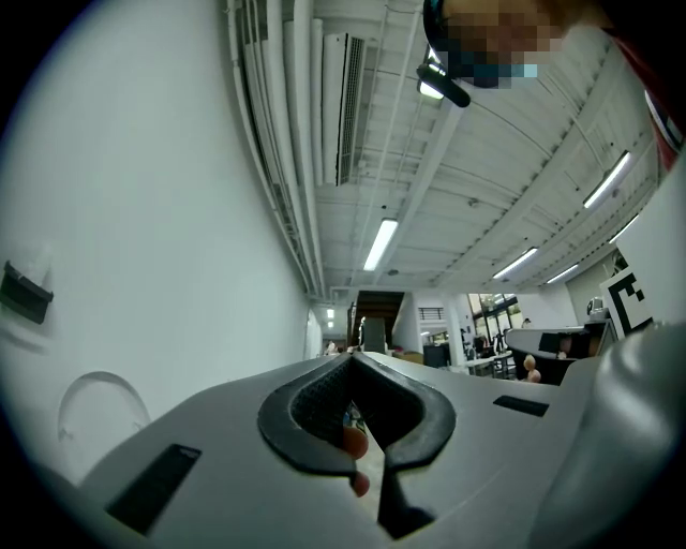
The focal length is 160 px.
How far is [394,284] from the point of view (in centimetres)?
375.1

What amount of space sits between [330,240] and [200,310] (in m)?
2.022

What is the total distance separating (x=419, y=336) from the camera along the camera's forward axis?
325.3 centimetres

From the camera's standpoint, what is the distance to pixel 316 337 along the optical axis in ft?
14.325

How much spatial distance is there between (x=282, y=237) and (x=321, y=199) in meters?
0.759

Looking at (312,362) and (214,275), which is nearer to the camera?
(312,362)

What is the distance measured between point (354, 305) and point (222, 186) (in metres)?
3.854

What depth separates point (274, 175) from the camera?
1306 millimetres

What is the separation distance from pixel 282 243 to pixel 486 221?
303.6 cm

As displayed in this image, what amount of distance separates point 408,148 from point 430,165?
0.268 metres

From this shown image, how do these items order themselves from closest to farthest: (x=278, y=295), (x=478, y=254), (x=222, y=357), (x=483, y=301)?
(x=222, y=357)
(x=278, y=295)
(x=478, y=254)
(x=483, y=301)

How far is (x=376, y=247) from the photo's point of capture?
211.8cm

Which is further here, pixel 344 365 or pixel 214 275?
pixel 214 275

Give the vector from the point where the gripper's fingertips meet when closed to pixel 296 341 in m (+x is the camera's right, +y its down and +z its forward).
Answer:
(-1.024, 1.312, 2.882)

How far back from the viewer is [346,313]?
4.562 metres

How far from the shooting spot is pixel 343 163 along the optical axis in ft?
4.135

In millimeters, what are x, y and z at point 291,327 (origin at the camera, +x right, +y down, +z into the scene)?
(-972, 942, 2618)

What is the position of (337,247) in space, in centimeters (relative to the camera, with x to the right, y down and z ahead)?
(-17.6, -43.0, 267.6)

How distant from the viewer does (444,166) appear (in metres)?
1.374

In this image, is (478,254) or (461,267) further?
(461,267)

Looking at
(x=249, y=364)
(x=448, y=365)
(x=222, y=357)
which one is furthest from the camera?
(x=448, y=365)

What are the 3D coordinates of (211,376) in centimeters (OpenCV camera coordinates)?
(-85.0, 65.2, 73.0)

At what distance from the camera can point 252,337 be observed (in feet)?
4.383

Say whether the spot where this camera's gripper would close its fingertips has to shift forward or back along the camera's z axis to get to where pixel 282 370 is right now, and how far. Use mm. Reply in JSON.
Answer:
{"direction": "back", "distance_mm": 32}

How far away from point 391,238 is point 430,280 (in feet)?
6.705

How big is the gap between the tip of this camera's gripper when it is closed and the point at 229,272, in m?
1.261

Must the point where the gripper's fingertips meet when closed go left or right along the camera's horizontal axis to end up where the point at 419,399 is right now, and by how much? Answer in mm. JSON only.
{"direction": "right", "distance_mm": 21}
